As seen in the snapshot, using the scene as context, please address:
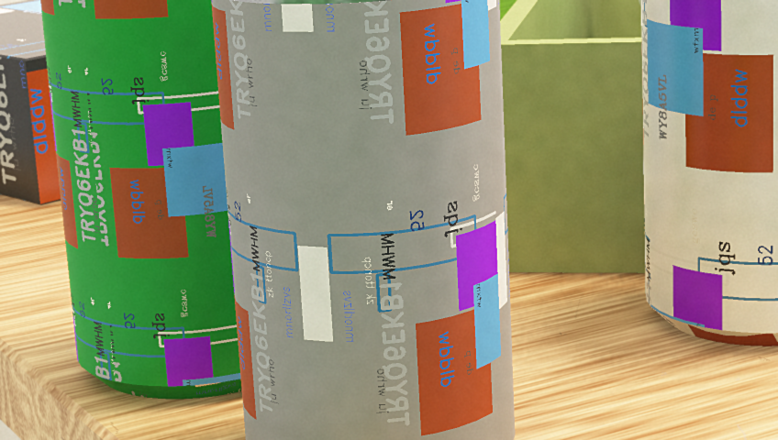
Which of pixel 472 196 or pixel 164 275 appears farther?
pixel 164 275

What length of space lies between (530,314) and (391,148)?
0.165 metres

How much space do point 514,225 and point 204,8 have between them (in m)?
0.161

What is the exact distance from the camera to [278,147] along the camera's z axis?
39.4cm

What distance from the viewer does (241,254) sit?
414 mm

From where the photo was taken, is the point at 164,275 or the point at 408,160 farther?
the point at 164,275

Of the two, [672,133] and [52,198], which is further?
[52,198]

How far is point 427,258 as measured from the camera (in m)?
0.398

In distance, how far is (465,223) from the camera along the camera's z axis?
402mm

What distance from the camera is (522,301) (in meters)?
0.556

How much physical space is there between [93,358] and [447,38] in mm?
159

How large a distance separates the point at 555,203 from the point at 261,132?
19.7 cm

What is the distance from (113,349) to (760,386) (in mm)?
173

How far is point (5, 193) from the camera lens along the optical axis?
720 mm

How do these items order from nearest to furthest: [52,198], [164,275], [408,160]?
[408,160] → [164,275] → [52,198]

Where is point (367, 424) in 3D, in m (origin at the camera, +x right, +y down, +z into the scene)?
(-0.005, 0.046, 0.406)

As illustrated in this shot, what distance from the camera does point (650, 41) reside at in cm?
50.3

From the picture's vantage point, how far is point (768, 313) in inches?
19.52

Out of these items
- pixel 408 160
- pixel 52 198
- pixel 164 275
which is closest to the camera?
pixel 408 160

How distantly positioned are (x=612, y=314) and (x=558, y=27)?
0.212 m

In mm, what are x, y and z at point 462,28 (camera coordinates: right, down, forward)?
(16, -42, 392)

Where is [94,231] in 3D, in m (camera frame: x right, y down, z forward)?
(-0.079, 0.003, 0.478)

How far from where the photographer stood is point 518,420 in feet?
1.511
